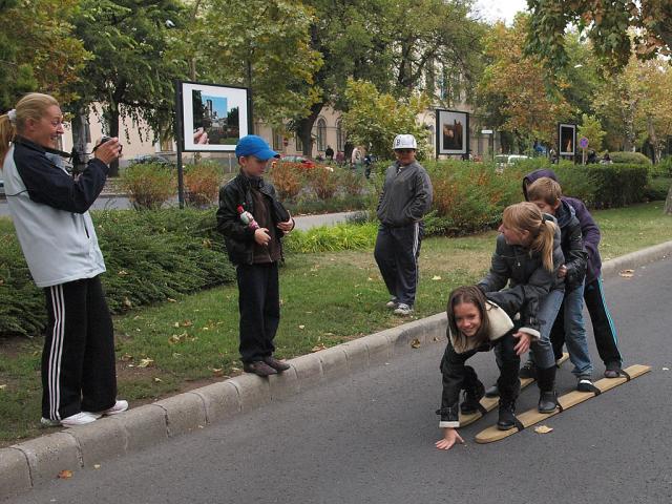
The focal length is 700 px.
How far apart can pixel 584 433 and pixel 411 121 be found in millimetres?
16819

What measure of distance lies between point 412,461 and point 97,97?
102 ft

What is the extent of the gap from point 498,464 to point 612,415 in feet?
3.85

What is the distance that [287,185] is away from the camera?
18047mm

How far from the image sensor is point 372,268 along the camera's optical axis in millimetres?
9969

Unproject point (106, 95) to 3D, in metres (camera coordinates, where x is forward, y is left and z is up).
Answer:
(32.44, 10.64, 7.28)

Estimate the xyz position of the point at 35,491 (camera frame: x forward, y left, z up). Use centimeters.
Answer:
(363, 156, -125)

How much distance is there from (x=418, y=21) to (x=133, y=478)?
37.9 metres

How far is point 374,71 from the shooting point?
39.8 metres

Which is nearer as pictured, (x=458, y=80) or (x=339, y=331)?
(x=339, y=331)

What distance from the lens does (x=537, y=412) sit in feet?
15.1

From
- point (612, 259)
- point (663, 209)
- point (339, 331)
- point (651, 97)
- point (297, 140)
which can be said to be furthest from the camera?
point (297, 140)

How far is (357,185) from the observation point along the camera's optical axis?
19.3 m

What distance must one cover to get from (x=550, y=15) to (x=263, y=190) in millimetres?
13405

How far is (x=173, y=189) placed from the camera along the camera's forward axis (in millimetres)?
14398

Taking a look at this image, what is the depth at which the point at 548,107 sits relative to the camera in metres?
38.5

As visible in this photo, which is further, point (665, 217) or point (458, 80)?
point (458, 80)

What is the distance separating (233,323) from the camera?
6625mm

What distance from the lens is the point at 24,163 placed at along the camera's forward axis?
386cm

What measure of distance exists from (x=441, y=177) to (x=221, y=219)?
30.8 ft

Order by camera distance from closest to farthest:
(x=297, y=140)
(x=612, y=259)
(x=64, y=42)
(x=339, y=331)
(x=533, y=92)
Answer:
(x=339, y=331) → (x=612, y=259) → (x=64, y=42) → (x=533, y=92) → (x=297, y=140)

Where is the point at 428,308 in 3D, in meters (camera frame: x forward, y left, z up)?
(7.39, -0.98, -0.59)

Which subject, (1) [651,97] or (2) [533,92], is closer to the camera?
(2) [533,92]
